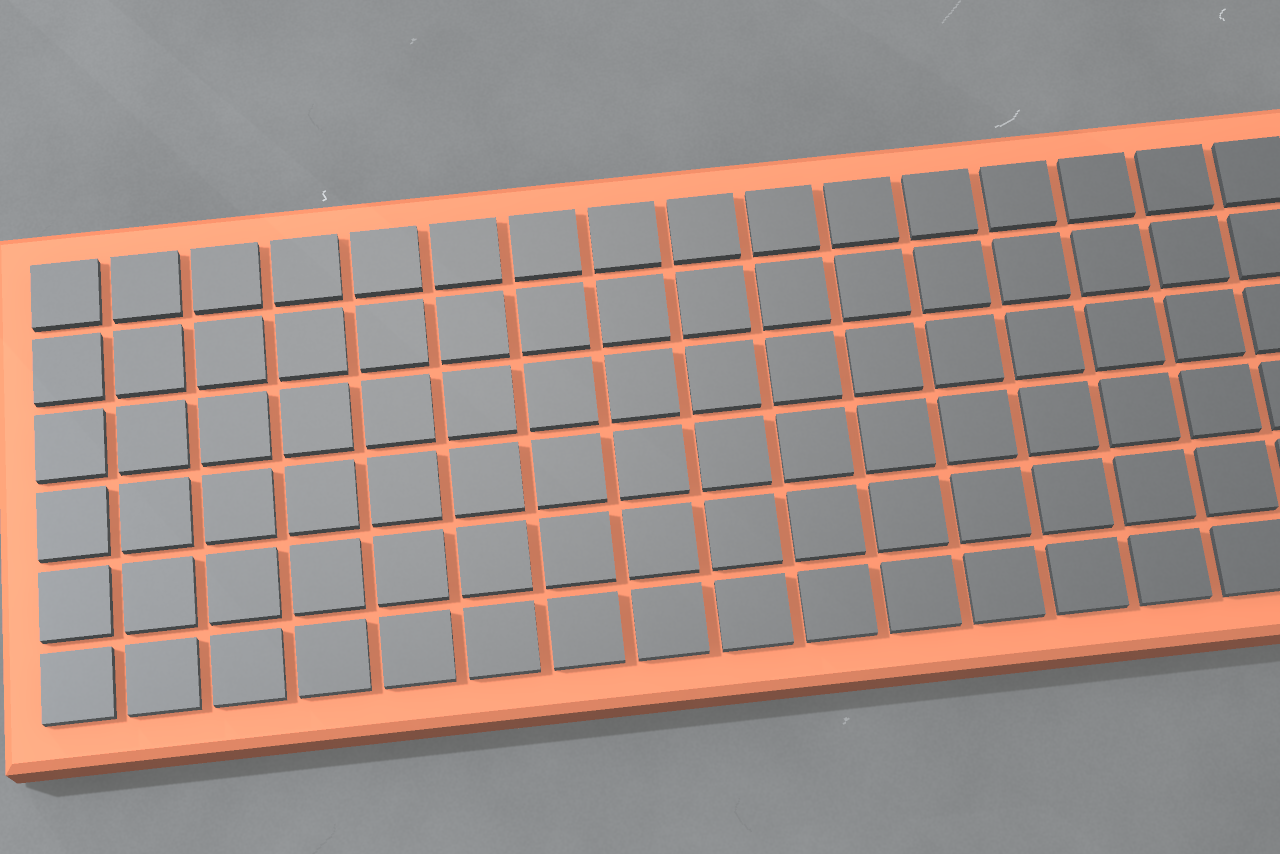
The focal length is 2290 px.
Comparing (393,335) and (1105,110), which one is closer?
(393,335)

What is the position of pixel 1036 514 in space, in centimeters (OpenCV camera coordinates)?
(9.1, 2.0, 52.4)

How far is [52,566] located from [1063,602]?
22.9 centimetres

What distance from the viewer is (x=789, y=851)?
51.3cm

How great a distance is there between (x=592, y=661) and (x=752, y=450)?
6.2 centimetres

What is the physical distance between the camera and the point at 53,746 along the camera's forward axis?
50.8 cm

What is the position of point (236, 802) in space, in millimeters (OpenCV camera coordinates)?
(-91, 85, 517)

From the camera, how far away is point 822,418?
52.9 cm

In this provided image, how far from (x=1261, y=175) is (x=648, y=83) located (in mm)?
152

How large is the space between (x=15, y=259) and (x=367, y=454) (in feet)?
0.326

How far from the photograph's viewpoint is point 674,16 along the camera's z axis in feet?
1.912

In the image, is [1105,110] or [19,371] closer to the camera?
[19,371]

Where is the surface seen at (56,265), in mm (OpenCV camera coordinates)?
(-138, -38, 543)

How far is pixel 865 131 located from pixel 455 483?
14.0 centimetres

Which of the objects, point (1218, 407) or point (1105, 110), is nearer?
point (1218, 407)

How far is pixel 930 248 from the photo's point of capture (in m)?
0.543

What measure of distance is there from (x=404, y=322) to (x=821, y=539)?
0.362 ft

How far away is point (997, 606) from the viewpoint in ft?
1.686

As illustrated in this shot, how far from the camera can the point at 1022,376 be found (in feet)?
1.748

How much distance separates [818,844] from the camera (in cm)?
51.4

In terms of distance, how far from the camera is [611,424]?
1.745 feet
